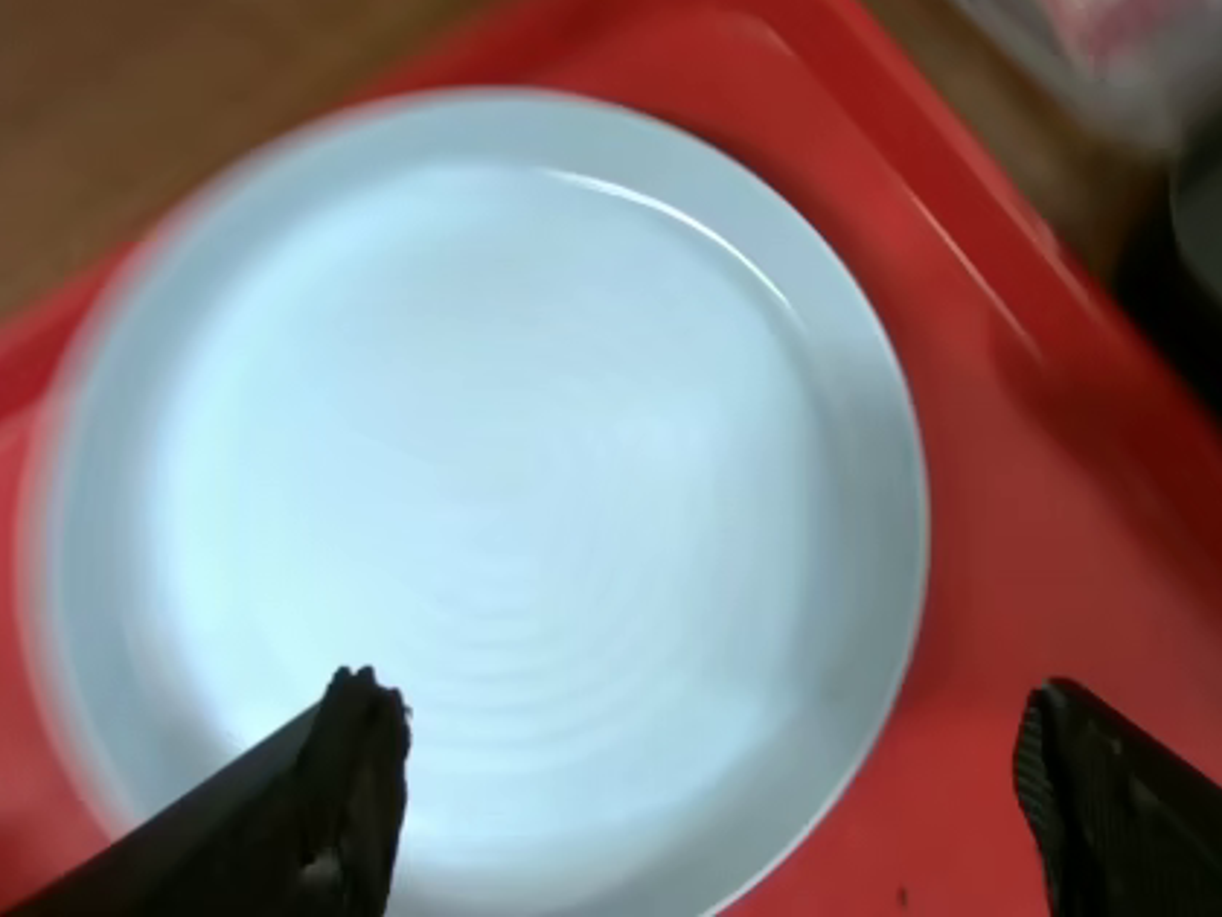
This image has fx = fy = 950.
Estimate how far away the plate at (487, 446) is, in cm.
20.3
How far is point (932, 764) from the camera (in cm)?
20.7
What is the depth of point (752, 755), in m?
0.202
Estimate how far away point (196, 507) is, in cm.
20.5
